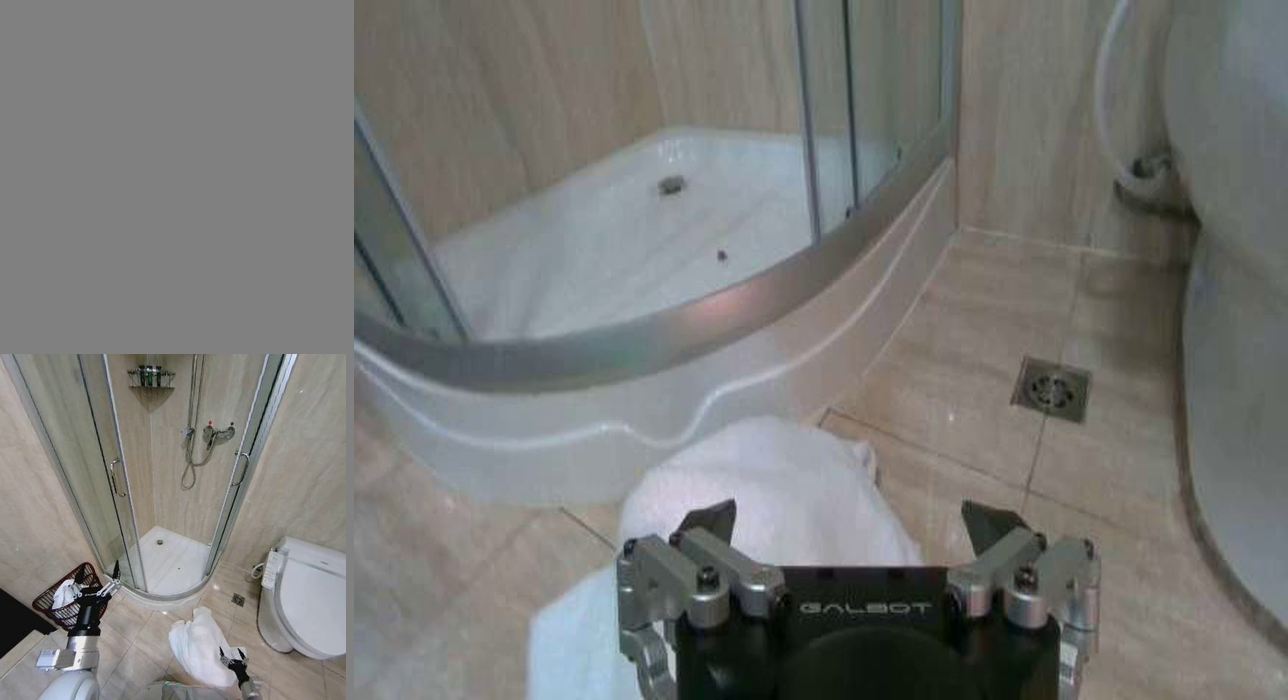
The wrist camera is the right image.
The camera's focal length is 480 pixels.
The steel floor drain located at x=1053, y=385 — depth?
about 68.0 centimetres
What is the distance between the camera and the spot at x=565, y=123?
about 104.9 centimetres
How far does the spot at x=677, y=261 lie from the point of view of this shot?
about 88.5 centimetres
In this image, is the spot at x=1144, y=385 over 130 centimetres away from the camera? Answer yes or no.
no
